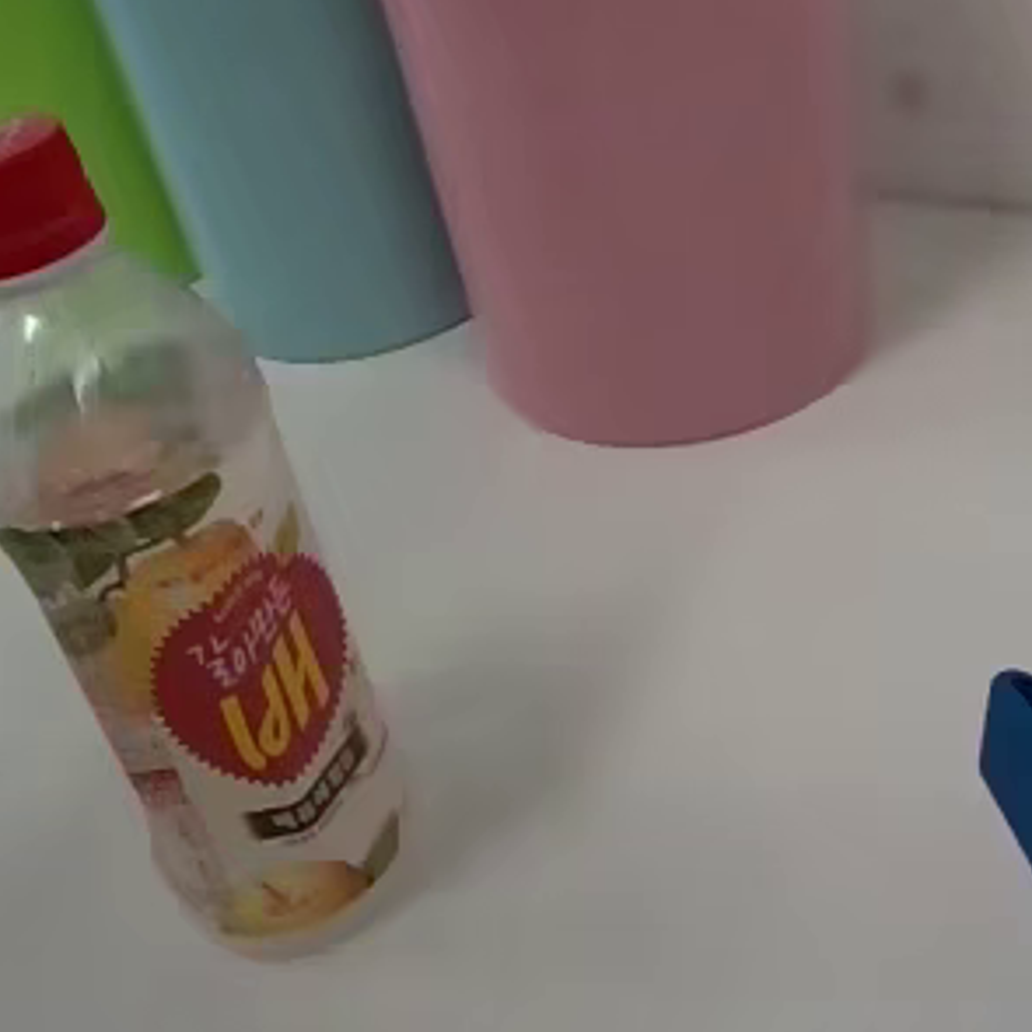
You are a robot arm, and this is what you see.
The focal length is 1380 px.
- How about the bottle seen at (173,592), does it exceed 100mm across? Return a boolean.
- false
- What's the depth to the bottle seen at (173,592)? No need to be exact. Tell me briefly.
- The scene depth at the bottle seen at (173,592) is 283mm.
